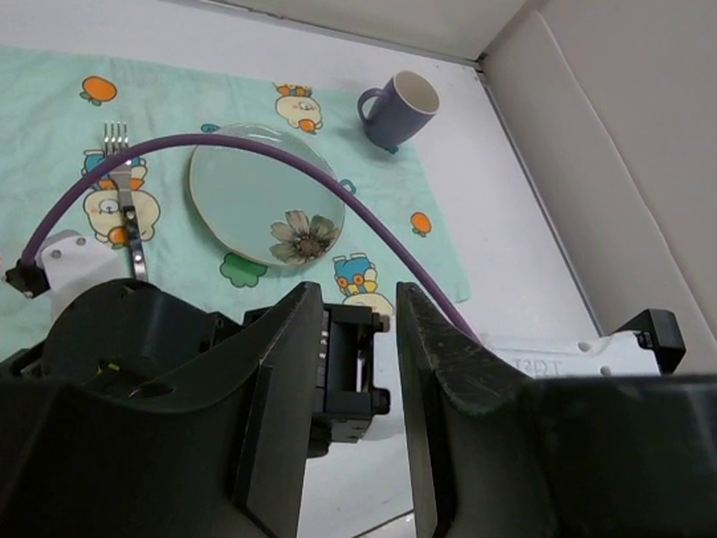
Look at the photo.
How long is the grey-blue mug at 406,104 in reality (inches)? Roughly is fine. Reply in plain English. Tip to tip, the grey-blue mug at 406,104 measures about 5 inches.
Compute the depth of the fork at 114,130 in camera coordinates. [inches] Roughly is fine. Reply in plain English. The fork at 114,130 sits 22 inches from the camera.
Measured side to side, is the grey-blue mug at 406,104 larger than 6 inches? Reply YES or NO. NO
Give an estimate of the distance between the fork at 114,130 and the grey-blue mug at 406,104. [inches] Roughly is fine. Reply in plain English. Straight-line distance, the fork at 114,130 to the grey-blue mug at 406,104: 14 inches.
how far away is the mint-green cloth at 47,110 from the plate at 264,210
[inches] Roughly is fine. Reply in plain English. The straight-line distance between the plate at 264,210 and the mint-green cloth at 47,110 is 10 inches.
